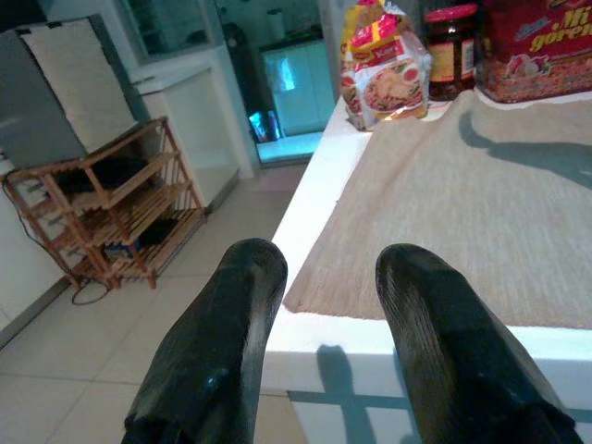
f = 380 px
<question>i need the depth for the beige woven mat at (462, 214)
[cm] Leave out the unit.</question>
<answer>26.2</answer>
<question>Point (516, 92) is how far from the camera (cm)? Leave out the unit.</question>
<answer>42.9</answer>
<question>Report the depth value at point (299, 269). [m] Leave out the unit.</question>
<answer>0.256</answer>
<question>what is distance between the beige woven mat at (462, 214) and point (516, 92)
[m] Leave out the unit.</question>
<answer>0.260</answer>
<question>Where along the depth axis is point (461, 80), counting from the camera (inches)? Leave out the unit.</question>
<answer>18.9</answer>
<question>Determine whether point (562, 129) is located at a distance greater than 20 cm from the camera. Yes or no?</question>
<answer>Yes.</answer>
